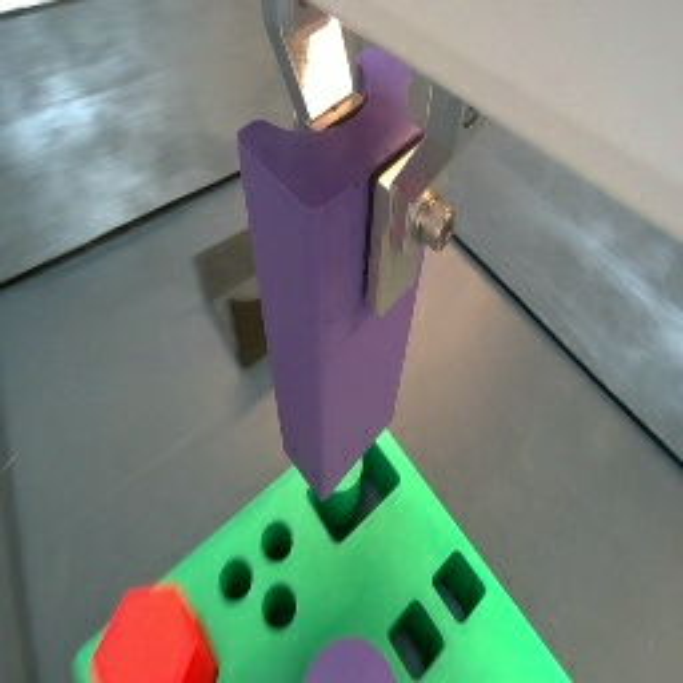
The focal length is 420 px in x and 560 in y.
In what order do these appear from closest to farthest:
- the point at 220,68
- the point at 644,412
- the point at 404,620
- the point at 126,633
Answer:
the point at 126,633 < the point at 404,620 < the point at 644,412 < the point at 220,68

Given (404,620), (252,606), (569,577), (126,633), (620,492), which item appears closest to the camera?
(126,633)

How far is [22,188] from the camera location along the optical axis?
0.465 metres

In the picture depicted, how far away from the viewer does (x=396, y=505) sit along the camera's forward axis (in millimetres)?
297

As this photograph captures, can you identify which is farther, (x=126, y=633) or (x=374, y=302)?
(x=126, y=633)

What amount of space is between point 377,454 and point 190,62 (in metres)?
0.450

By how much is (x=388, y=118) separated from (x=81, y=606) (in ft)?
1.095

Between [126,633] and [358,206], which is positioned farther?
[126,633]

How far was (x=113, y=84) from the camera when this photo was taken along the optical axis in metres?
0.498

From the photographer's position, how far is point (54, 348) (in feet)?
1.392

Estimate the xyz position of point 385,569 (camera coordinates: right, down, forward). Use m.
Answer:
(0.034, 0.112, 0.275)

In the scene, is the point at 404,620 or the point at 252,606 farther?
the point at 404,620

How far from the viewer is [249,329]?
1.286ft

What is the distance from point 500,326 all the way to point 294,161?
1.237ft

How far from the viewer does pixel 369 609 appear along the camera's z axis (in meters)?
0.263

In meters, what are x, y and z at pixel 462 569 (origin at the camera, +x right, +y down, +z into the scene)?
(0.089, 0.117, 0.287)

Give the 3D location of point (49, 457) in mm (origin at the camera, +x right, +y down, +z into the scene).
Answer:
(-251, 75, 365)

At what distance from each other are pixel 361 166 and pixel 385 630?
219 millimetres

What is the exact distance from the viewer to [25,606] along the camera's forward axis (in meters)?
0.306

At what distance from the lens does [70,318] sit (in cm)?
44.5

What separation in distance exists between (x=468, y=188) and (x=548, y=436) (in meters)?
0.247

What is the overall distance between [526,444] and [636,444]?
4.05 inches

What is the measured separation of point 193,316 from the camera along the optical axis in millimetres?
449
